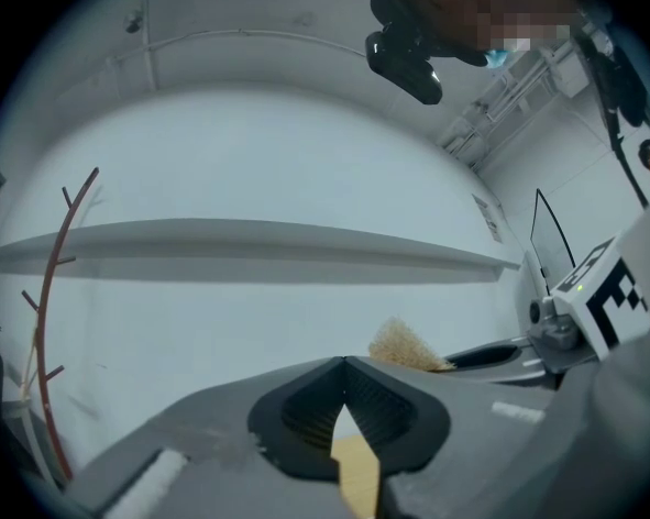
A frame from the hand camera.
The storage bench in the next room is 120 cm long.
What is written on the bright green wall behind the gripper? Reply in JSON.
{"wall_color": "white", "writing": null, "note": "The wall behind the gripper is white, not bright green, and no writing can be made out on it."}

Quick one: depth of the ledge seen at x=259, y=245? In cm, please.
It's roughly 58 centimeters from the lens.

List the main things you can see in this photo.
Gripper jaws, brush with pale bristles, pegged stand, white wall with a ledge, black-and-white marker, ceiling pipes

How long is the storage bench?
120 cm

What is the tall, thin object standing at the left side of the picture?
It is a reddish-brown stand with short pegs sticking out, like a coat rack.

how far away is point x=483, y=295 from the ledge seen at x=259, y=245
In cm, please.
About 138 centimeters, straight-line.

